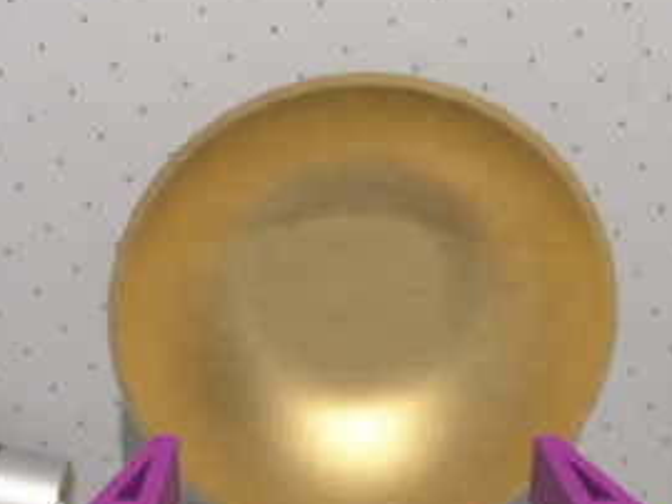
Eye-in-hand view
Estimate the camera's range to the bowl at <363, 310>. Reply in plain English.
=> Close to 29.0 centimeters.
what's the gap in depth from the spot at <470, 123> to the spot at <298, 425>
Reply in plain English.
=> By about 4.4 centimeters.
Let me check the distance from the spot at <470, 123> to the bowl at <363, 310>. Reply in plain English.
=> Roughly 7.2 centimeters.
how far away is the spot at <593, 455> from the spot at <538, 333>
Reply in plain English.
=> Just about 6.3 centimeters.
does the camera sit more than 18 centimeters from the spot at <236, 422>
=> Yes
